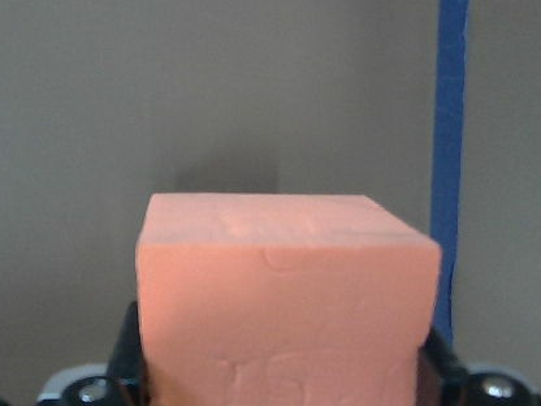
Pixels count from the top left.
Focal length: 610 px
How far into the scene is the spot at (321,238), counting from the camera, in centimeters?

It's 13.3 centimeters away.

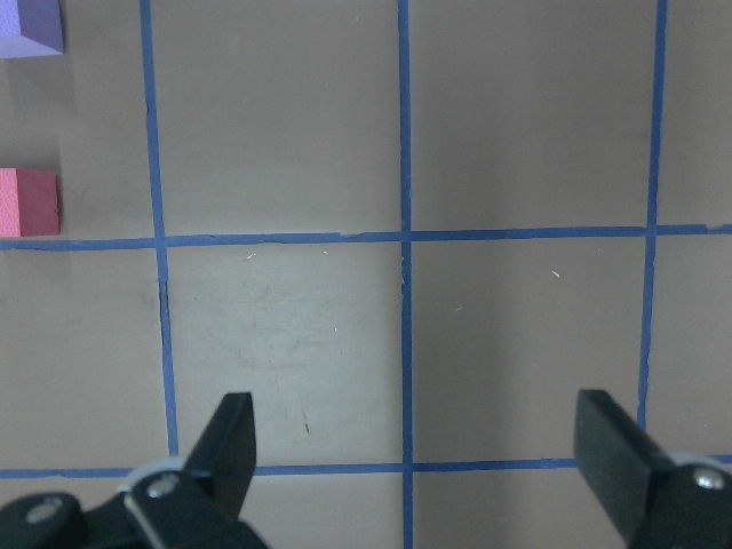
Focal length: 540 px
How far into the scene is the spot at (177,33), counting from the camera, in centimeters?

It's 50.0 centimeters away.

